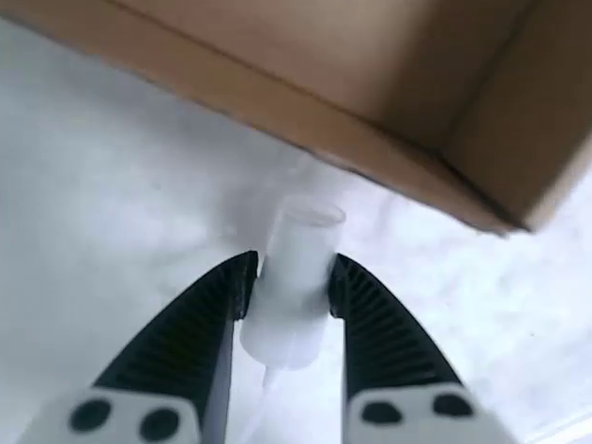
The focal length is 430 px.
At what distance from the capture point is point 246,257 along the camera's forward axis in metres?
0.13

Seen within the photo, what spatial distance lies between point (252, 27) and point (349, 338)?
0.310 ft

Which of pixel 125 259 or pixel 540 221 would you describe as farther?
pixel 125 259

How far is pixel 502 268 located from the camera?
0.511 ft

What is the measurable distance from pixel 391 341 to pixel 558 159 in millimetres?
50

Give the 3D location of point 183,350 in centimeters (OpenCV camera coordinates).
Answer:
(-2.4, 2.7, 9.2)

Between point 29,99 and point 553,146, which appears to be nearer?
point 553,146

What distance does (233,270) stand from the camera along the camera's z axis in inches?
4.81

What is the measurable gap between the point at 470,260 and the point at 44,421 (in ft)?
0.44

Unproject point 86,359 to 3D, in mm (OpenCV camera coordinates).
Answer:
(-87, 57, 179)

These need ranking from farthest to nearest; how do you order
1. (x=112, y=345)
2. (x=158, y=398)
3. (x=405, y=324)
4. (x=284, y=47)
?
1. (x=112, y=345)
2. (x=284, y=47)
3. (x=405, y=324)
4. (x=158, y=398)

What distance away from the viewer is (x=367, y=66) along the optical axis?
0.435 ft

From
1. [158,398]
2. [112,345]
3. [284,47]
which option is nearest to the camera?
[158,398]

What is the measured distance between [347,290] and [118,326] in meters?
0.10

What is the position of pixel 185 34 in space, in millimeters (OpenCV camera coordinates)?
(-34, -57, 131)

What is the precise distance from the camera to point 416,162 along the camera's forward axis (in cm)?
11.4

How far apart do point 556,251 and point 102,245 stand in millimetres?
164

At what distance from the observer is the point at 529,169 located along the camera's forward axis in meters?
0.09

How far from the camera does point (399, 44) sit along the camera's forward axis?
0.13m

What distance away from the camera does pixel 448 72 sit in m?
0.13

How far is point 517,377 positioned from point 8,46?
0.713 ft

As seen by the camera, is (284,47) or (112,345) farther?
(112,345)

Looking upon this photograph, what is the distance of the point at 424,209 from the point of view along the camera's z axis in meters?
0.15
